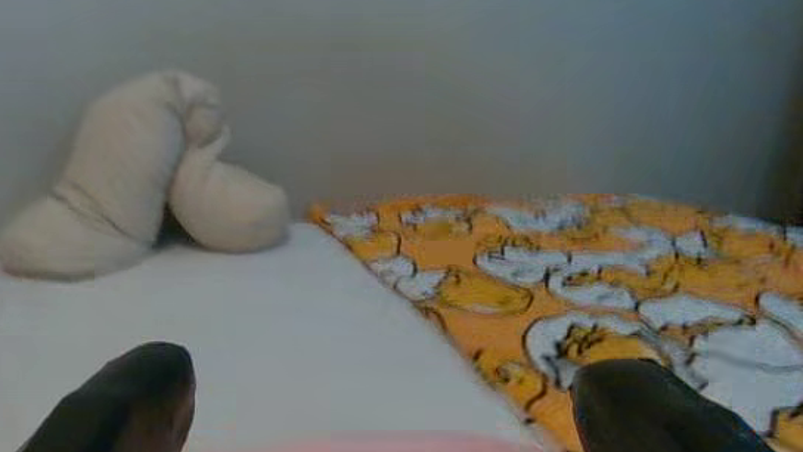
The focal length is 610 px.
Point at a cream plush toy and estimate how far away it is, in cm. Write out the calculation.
Location: (130, 180)
Edge pixels: (119, 86), (146, 254)
Size in the image = √((146 - 119)² + (254 - 86)²) = 170 px
Real size ≈ 27.5 cm
Depth = focal length · real size / size in the image = 610 · 27.5 / 170 = 98.7 cm
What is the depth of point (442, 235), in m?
1.09
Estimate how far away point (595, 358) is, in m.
0.67
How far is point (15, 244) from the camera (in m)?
0.93
